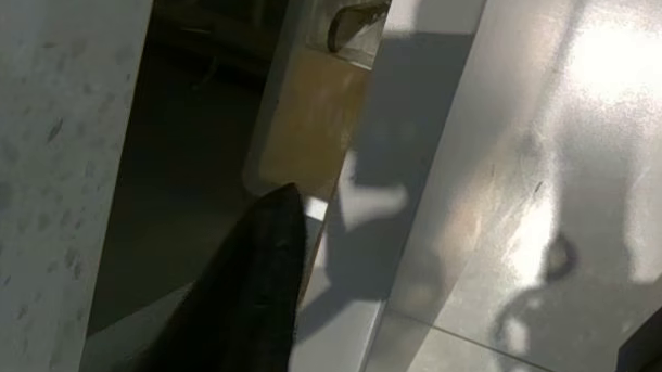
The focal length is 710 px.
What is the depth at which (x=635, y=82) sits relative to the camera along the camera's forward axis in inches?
32.59

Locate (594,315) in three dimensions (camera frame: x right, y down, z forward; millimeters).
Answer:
(363, 178, 920)

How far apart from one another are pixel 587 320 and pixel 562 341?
0.160 ft

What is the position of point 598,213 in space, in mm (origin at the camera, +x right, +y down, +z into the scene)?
(350, 34, 881)

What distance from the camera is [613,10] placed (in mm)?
821

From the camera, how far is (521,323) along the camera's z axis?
3.146 feet

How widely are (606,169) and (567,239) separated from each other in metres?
0.11

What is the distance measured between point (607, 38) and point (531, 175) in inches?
7.68

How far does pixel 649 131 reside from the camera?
83.5cm

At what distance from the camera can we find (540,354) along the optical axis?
96.4 centimetres

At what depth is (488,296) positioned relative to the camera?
3.165 ft

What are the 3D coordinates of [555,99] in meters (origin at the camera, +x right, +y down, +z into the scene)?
(0.282, -0.110, 0.863)

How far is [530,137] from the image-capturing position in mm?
887

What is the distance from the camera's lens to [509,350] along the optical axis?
97.1 cm

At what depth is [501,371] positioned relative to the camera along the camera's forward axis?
94.7 centimetres
